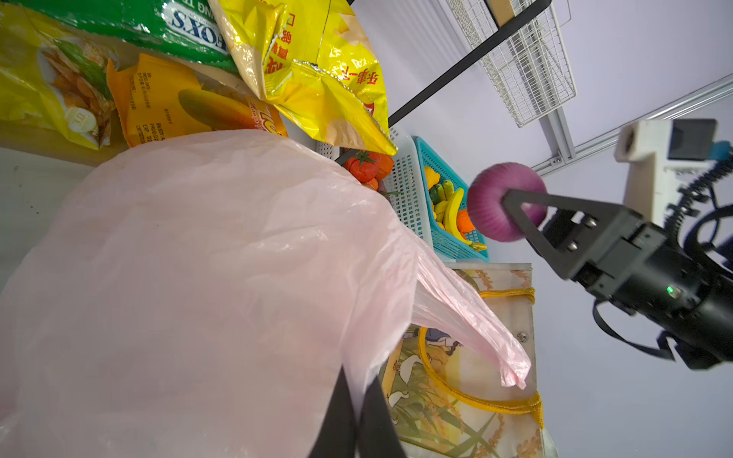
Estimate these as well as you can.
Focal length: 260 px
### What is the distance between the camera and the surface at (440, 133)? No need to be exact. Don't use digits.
Sixty-eight centimetres

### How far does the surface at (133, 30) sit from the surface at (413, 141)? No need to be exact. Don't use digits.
Fifty-seven centimetres

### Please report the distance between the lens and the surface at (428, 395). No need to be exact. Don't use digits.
Thirty-seven centimetres

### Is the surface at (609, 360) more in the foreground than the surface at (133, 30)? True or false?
False

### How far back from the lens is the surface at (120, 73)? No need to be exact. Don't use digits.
Twenty-five centimetres

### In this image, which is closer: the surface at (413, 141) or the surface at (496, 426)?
The surface at (496, 426)

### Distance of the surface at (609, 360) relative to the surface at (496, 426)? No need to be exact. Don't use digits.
Fifty-two centimetres

